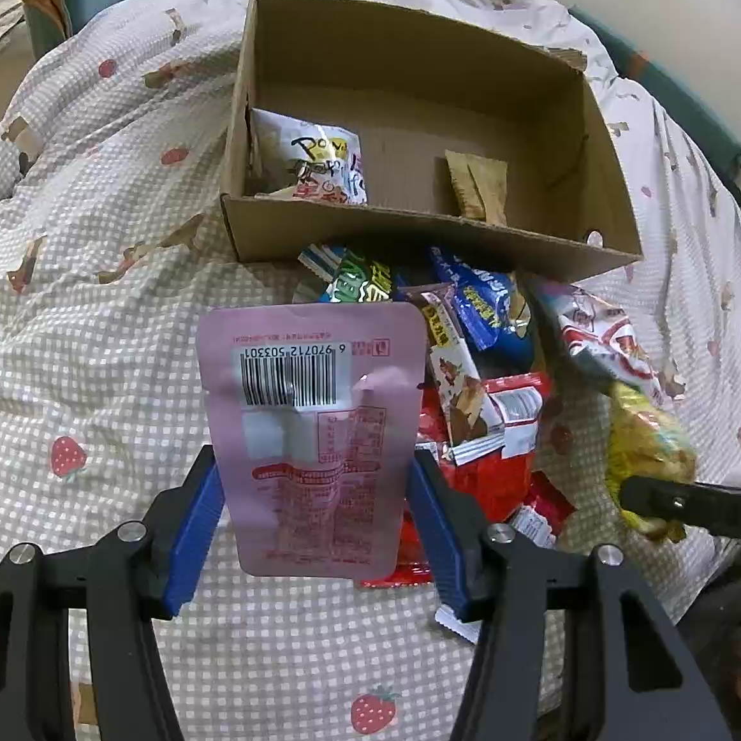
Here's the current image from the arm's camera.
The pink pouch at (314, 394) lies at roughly 9.9 centimetres from the camera.
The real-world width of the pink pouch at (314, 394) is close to 5.5 centimetres.
